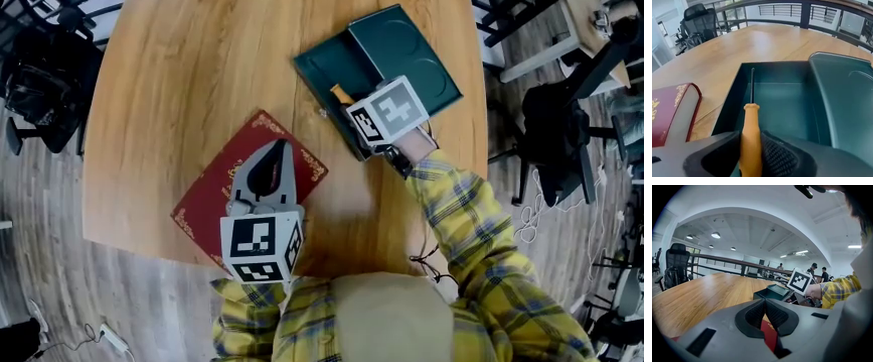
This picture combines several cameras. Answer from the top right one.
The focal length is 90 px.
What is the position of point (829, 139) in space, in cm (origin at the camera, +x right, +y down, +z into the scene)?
(6.3, 4.6, 7.1)

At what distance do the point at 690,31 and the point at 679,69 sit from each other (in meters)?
1.161

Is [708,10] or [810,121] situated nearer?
[810,121]

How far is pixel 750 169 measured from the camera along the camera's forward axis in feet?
0.257

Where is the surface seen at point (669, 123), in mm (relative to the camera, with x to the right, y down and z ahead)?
(-140, 55, 97)

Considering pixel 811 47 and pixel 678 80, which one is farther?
pixel 811 47

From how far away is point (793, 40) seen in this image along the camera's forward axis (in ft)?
1.241

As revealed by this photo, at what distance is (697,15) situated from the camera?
34.18 inches

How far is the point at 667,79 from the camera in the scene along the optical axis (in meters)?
0.260

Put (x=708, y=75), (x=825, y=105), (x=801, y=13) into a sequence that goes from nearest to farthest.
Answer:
(x=825, y=105) < (x=708, y=75) < (x=801, y=13)

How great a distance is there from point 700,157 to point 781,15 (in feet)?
23.314

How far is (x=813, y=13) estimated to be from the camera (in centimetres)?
401.6

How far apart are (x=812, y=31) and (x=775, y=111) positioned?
577mm

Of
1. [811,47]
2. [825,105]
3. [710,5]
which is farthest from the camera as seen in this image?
[710,5]

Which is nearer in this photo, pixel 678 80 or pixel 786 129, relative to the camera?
pixel 786 129

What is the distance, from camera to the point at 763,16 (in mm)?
5720

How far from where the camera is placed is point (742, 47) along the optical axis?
357mm

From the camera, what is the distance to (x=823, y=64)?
133 millimetres

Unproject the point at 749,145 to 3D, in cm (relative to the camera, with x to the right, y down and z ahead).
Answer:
(-1.3, 6.1, 9.0)

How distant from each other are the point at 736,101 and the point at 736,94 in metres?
0.013

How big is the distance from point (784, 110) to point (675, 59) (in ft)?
2.017

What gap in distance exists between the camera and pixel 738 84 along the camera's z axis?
0.164 m

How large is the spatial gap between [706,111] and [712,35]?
4.507 ft
